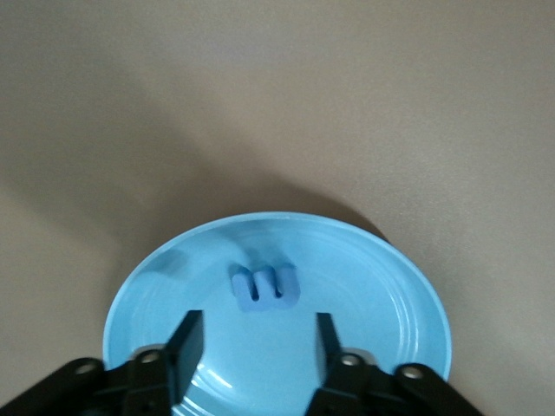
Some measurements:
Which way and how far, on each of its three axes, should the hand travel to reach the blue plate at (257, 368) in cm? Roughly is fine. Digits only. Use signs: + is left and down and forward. +0, +5, +5
